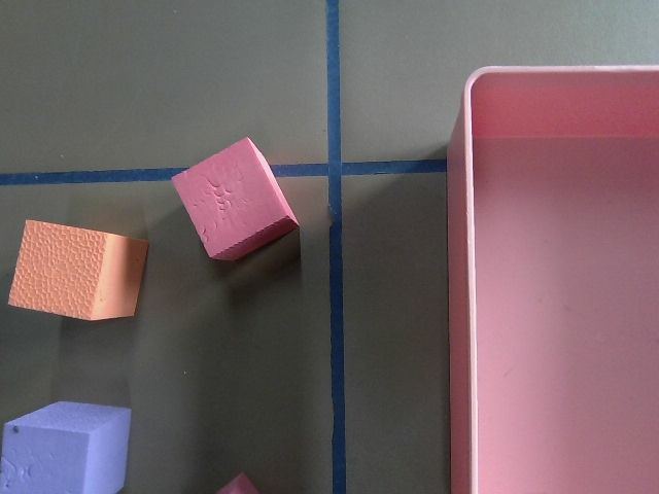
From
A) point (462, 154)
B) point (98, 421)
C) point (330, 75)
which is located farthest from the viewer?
point (330, 75)

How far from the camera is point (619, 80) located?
0.280 m

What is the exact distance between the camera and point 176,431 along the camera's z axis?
0.368 m

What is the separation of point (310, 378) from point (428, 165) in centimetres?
18.9

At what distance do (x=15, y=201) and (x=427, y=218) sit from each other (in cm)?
33.5

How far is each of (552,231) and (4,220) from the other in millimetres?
437

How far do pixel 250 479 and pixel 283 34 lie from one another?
0.351m

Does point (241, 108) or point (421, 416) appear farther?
point (241, 108)

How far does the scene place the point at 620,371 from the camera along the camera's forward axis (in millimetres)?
349

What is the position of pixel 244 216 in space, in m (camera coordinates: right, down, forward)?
(-0.058, -0.019, 0.319)

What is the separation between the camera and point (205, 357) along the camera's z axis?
37.1 cm

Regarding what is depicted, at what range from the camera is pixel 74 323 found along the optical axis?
38.0 centimetres

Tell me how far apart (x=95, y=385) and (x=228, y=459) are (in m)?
0.120

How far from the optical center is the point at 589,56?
0.370m

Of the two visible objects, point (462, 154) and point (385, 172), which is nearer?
point (462, 154)

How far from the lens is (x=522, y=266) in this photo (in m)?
0.359

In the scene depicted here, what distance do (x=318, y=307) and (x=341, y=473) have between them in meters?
0.126

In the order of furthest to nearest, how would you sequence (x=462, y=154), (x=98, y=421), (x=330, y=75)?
(x=330, y=75), (x=98, y=421), (x=462, y=154)

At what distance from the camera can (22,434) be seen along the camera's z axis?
12.46 inches

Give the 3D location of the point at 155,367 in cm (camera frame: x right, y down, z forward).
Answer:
(-13.7, 9.6, 37.3)

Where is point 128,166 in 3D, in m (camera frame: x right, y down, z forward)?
(-0.164, -0.064, 0.387)

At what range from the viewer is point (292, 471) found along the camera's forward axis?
36.1 centimetres

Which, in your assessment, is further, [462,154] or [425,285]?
[425,285]
